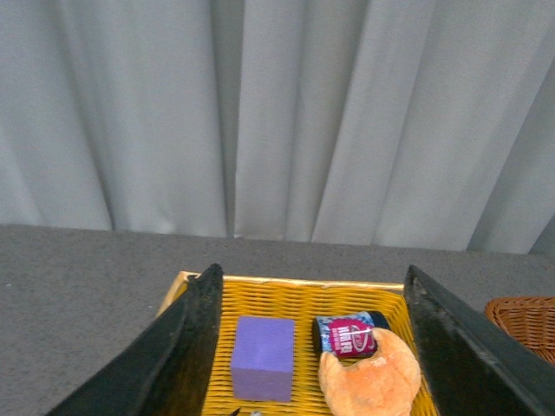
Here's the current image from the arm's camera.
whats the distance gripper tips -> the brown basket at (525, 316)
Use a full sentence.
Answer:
The distance separating the brown basket at (525, 316) from the fingertips is 42.6 cm.
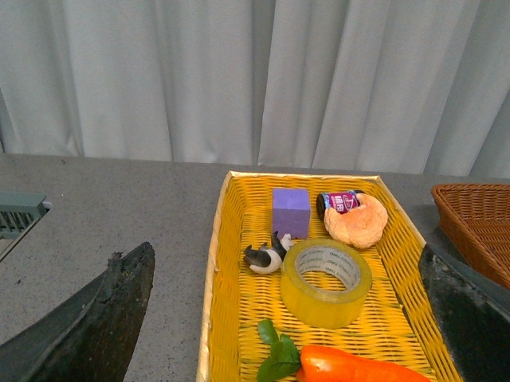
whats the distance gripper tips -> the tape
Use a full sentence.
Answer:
The distance separating the tape from the fingertips is 28.9 cm.
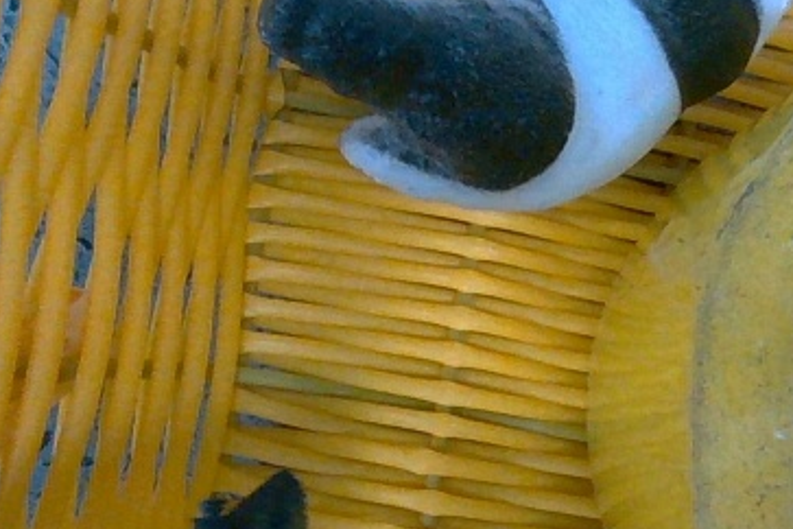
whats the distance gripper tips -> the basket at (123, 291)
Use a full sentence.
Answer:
The distance separating the basket from the fingertips is 6.8 cm.
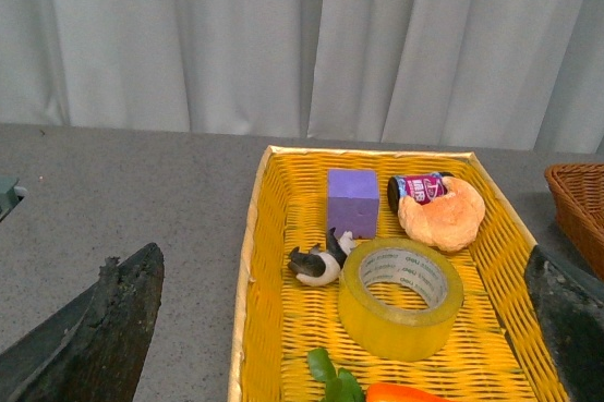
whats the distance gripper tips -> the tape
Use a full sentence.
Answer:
The distance separating the tape from the fingertips is 29.0 cm.
